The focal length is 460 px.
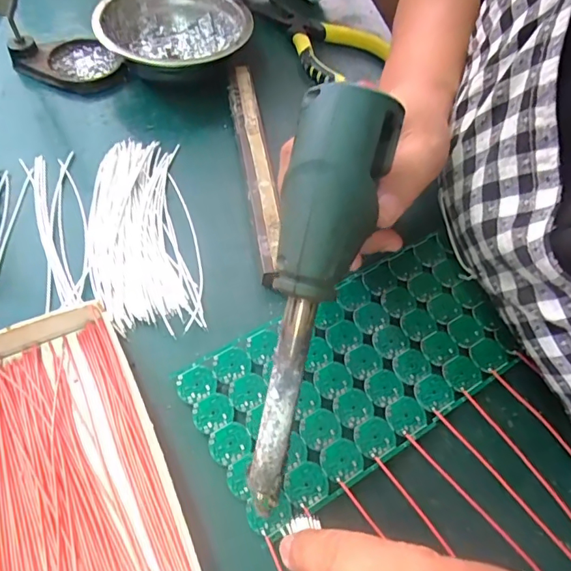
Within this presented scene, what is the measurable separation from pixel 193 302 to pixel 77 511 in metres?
0.13

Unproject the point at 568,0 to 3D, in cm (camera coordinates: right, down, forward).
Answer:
(11.6, -11.7, 19.6)

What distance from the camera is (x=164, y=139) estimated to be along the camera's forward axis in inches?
14.23

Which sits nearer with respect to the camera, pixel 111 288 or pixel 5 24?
pixel 111 288

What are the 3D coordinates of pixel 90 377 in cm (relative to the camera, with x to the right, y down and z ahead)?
(-10.8, 5.1, 25.2)

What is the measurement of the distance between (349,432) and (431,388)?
2.18 inches

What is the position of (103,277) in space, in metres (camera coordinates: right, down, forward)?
(-0.115, -0.005, 0.286)

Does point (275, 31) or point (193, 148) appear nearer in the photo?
point (193, 148)

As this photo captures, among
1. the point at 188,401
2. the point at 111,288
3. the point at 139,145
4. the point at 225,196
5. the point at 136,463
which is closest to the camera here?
the point at 136,463

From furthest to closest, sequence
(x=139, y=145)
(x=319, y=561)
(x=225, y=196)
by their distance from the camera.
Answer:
(x=225, y=196), (x=139, y=145), (x=319, y=561)

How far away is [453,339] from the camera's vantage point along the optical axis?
0.919 feet

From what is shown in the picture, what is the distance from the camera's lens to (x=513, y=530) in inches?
9.17

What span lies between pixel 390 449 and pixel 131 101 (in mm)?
324

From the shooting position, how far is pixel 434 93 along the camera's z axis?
27.3 cm

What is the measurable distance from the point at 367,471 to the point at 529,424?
101 millimetres

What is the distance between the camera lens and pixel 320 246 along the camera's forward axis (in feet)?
0.60

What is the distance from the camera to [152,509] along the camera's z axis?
8.36 inches

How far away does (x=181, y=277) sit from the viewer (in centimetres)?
29.3

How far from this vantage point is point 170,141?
1.185ft

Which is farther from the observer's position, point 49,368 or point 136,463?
point 49,368

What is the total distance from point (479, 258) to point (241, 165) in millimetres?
193

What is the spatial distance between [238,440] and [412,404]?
9.7 centimetres

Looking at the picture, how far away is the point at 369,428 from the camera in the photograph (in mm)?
246
